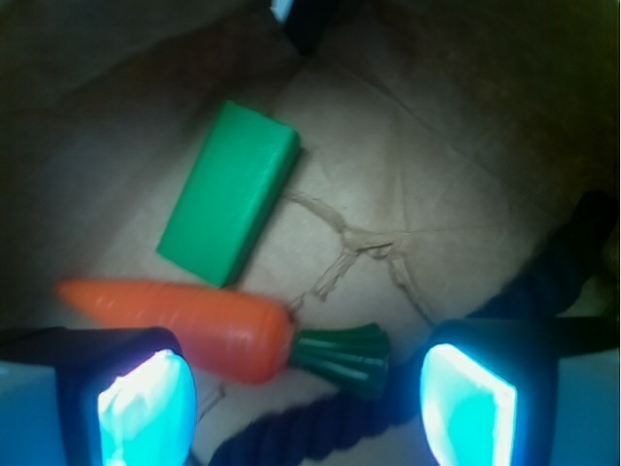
How long is the green block at (246, 159), measured along its longest visible side, in inches? Tell me briefly.
Best guess, 2.5 inches.
what depth is the green block at (246, 159) at
Give it in inches. Tell me briefly.
4.6 inches, roughly.
Any idea how wide the green block at (246, 159) is, in inches? Tell me briefly.
About 1.3 inches across.
